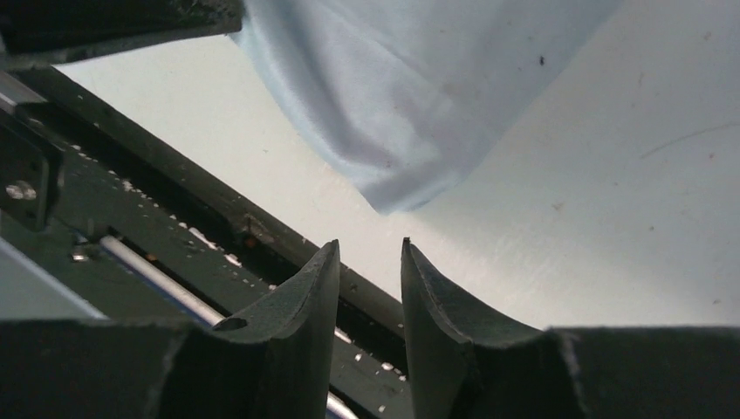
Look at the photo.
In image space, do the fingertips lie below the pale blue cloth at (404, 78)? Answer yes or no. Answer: Yes.
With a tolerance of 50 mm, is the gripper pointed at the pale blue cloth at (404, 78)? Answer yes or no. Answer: yes
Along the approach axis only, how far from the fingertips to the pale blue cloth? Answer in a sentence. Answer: The pale blue cloth lies ahead of the gripper tips, along the gripper axis, by 67 mm.
